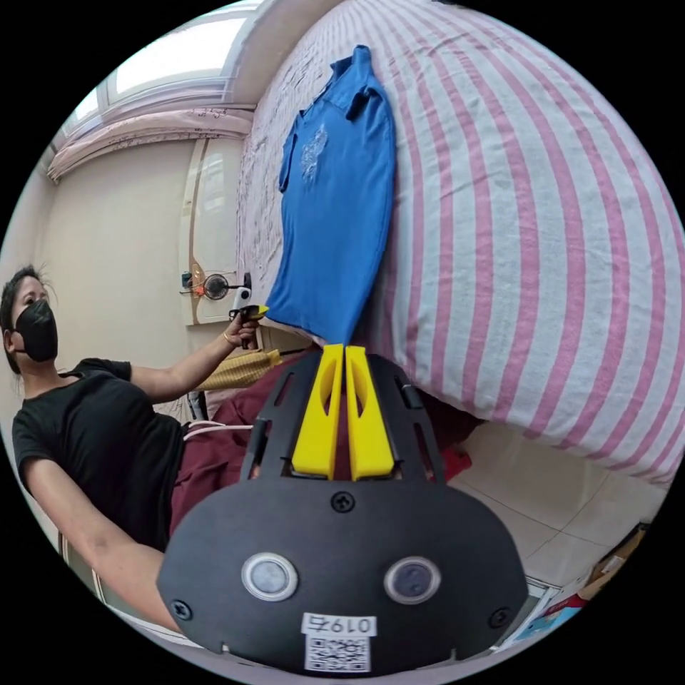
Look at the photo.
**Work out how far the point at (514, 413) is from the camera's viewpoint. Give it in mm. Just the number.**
160

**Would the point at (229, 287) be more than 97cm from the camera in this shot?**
yes

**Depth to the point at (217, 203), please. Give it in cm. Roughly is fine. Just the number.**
156

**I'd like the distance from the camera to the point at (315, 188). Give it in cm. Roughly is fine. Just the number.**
41

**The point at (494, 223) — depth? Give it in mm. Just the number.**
139

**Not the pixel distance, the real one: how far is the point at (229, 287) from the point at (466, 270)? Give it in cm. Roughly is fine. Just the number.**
173

